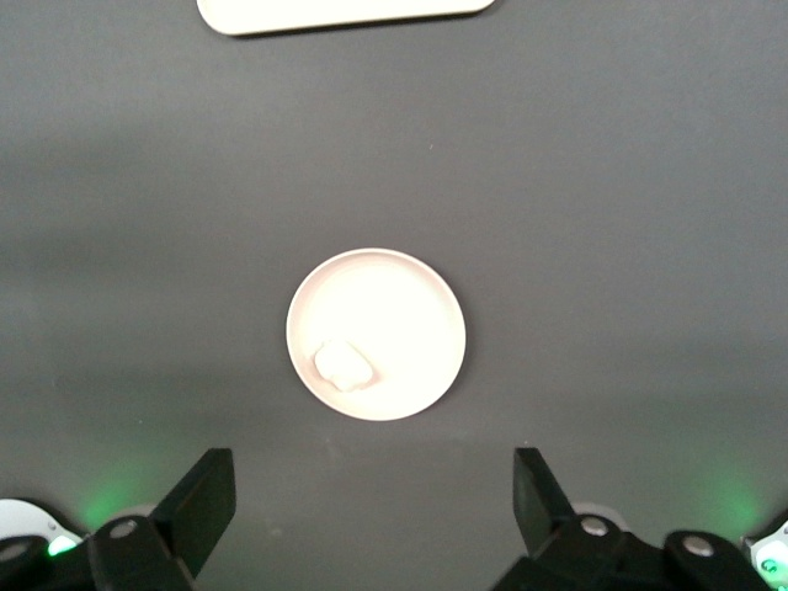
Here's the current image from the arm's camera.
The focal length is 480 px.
The width of the plate near x=376, y=323 is 19.5 centimeters.
The picture puts the plate near x=376, y=323 at a depth of 53.9 centimeters.
